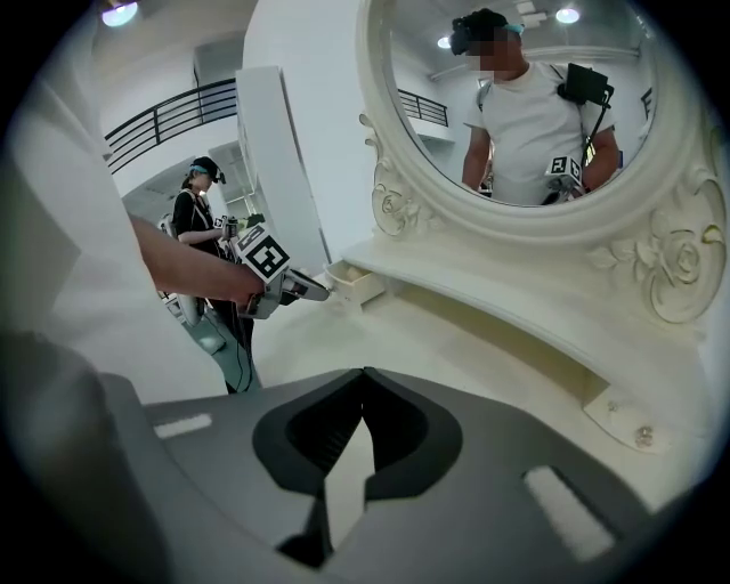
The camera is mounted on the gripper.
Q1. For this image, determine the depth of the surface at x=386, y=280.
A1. roughly 38.6 cm

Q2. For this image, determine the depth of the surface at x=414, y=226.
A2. roughly 38.4 cm

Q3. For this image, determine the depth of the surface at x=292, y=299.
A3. roughly 36.8 cm

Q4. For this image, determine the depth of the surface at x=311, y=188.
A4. roughly 93.2 cm

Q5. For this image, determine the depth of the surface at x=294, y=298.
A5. roughly 37.2 cm

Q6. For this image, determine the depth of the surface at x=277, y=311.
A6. roughly 47.1 cm

